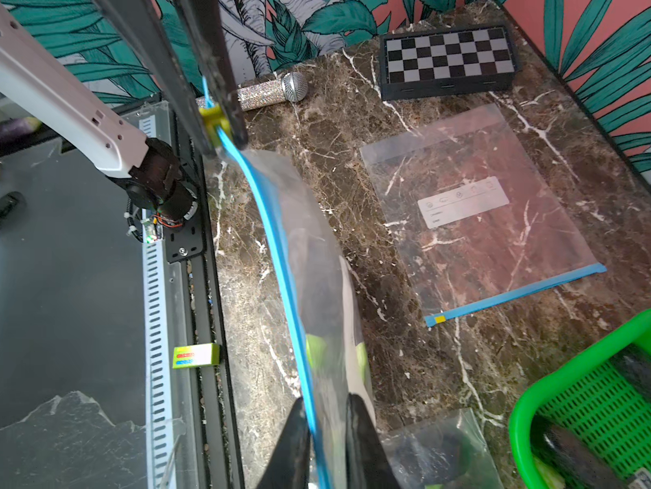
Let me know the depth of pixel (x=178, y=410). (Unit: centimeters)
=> 40.4 cm
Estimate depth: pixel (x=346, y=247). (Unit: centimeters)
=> 46.2 cm
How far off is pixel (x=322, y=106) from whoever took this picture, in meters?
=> 0.576 m
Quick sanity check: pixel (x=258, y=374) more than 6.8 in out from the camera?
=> yes
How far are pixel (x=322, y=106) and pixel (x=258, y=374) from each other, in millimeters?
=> 490 mm
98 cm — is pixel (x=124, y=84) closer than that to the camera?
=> yes
